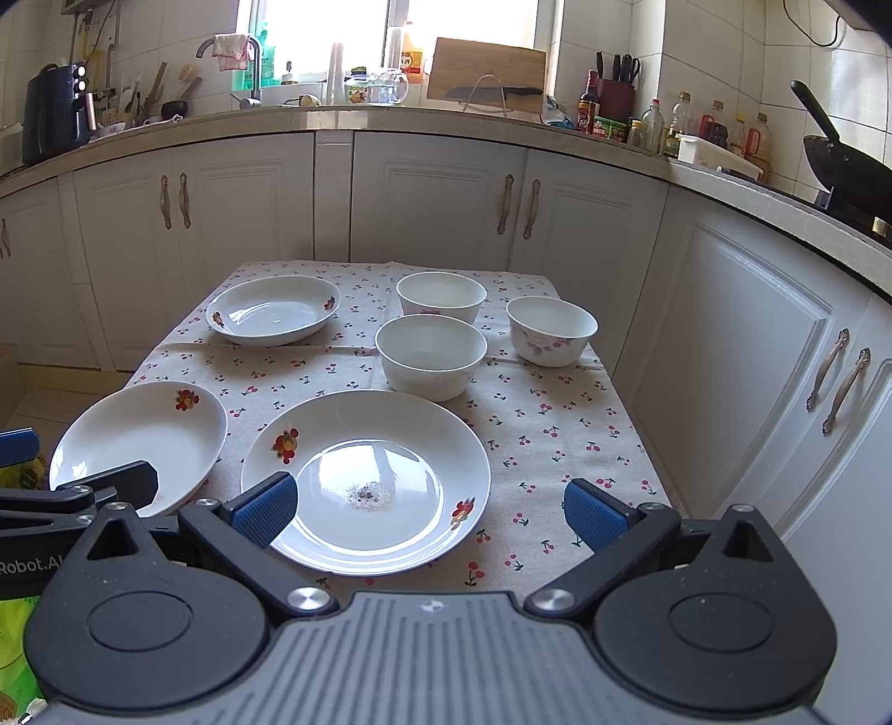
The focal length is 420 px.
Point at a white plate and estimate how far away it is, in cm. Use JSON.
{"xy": [391, 474], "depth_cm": 32.1}
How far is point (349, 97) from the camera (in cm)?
104.1
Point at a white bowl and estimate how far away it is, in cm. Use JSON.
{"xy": [558, 343], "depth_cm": 43.3}
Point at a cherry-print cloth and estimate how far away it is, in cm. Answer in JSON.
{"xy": [546, 426], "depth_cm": 38.9}
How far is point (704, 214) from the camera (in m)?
0.702
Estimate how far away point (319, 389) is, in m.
0.415
